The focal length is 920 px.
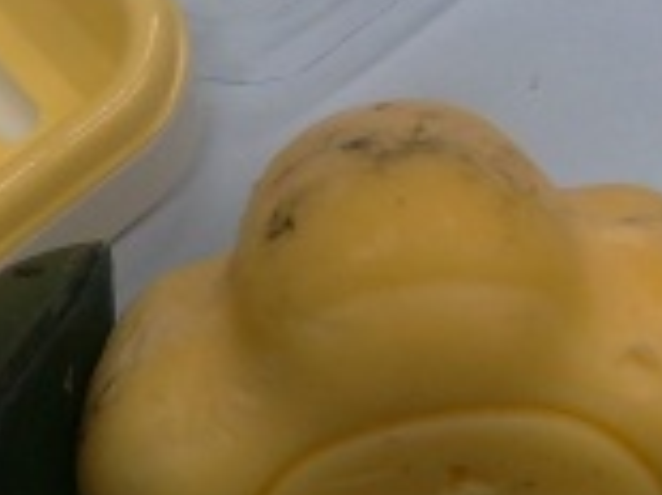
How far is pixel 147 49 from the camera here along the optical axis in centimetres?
14.1

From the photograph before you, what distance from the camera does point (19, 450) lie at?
0.070 meters

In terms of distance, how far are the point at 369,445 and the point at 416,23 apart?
133mm

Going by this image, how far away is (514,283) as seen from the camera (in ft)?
0.205

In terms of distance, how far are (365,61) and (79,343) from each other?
0.372 ft

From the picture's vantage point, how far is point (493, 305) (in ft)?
0.204

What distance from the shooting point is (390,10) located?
0.610ft

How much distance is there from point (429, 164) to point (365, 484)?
0.024m

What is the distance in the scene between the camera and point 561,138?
0.176m

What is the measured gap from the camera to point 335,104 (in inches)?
7.02

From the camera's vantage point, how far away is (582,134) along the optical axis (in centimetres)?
17.6

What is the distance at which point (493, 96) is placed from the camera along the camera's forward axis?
179 mm

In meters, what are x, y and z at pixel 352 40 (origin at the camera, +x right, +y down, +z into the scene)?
(0.004, -0.041, 0.184)

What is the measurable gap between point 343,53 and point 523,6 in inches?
1.49

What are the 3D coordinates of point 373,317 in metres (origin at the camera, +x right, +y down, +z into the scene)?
(0.003, 0.005, 0.062)

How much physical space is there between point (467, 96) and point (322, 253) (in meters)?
0.123

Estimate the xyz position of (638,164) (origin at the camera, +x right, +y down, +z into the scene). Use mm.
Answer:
(58, -16, 173)
